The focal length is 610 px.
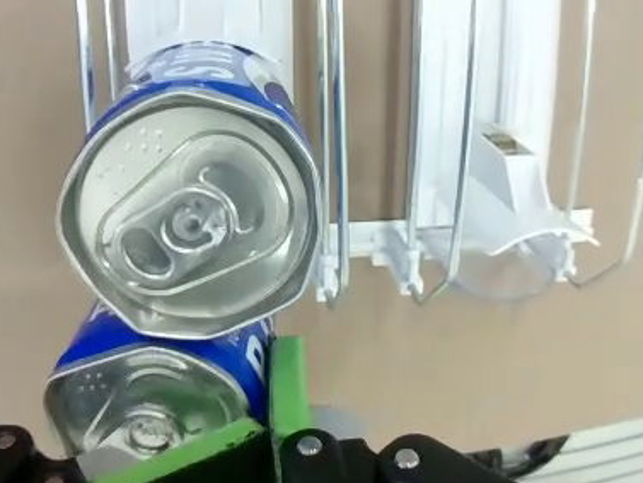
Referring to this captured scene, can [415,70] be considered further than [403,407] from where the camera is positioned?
No

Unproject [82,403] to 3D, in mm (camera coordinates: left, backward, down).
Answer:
(52, -127, 37)

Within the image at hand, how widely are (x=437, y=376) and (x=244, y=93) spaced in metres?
0.247

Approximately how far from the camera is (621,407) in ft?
1.191

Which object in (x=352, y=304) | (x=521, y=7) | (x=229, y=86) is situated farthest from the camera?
(x=352, y=304)

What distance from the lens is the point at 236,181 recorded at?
115mm

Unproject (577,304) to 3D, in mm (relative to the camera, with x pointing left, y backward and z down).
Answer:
(-141, -319, 36)

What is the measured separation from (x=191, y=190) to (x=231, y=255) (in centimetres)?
1.5

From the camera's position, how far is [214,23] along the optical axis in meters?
0.226

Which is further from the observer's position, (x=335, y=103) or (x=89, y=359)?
(x=335, y=103)

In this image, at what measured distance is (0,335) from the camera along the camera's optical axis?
27.9 centimetres

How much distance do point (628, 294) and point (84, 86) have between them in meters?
0.301

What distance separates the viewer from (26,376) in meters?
0.291

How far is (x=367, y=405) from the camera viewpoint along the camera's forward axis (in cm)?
32.7

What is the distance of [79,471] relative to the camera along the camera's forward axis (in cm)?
10.0

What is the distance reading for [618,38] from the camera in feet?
0.843

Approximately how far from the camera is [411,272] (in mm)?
257

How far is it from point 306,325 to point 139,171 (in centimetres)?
19.8

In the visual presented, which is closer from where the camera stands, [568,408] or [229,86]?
[229,86]

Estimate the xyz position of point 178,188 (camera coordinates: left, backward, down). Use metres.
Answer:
(0.027, -0.113, -0.010)

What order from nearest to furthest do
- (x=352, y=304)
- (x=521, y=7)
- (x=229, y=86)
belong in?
(x=229, y=86), (x=521, y=7), (x=352, y=304)

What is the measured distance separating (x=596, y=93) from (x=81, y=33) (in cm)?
23.1
